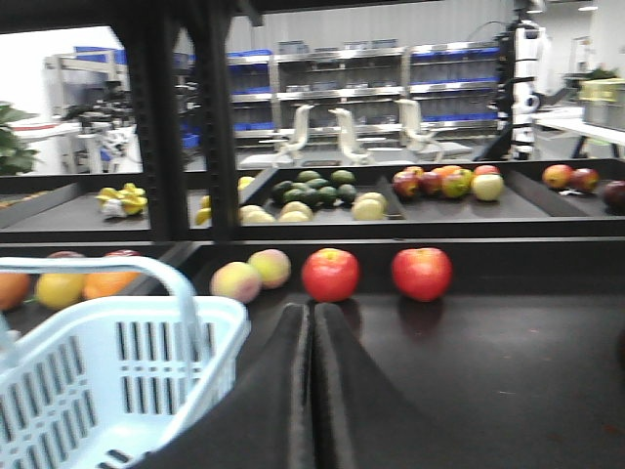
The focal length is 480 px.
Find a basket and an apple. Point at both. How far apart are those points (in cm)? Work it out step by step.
Basket: at (111, 376), depth ≈ 53.1 cm
Apple: at (486, 186), depth ≈ 139.9 cm
Offset in the image plane ≈ 77.5 cm
Depth offset = 139.9 − 53.1 = 86.8 cm
Straight-line distance = √(offset in the image plane² + depth offset²) = √(77.5² + 86.8²) = 116.4 cm
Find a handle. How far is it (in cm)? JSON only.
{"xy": [177, 283], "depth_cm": 35.3}
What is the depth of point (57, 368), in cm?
48.1
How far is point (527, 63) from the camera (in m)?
2.213
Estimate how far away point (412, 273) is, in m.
0.796
